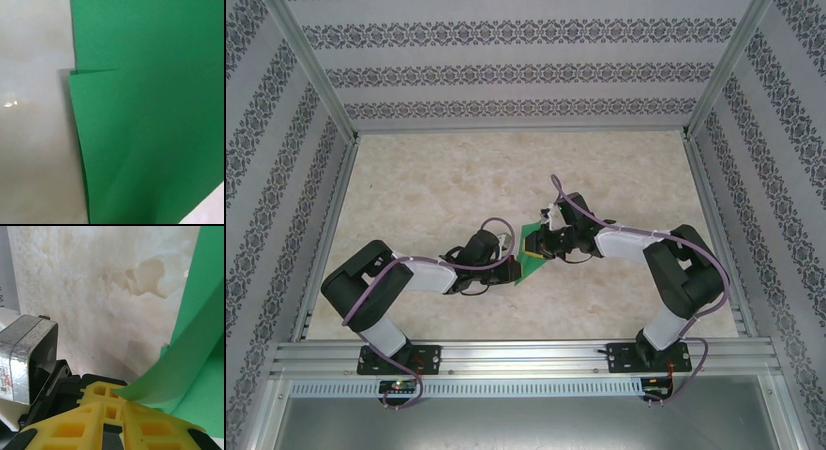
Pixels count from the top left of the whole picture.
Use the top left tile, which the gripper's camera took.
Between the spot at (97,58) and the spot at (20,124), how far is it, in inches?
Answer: 1.1 in or so.
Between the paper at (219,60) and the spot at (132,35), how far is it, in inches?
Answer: 1.1 in or so.
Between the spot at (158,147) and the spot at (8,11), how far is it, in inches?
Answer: 2.1 in or so.
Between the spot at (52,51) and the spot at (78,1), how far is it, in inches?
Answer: 0.6 in or so.
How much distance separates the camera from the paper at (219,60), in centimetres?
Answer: Somewhere near 9.0 cm.
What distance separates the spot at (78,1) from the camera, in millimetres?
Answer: I'd estimate 84 mm.
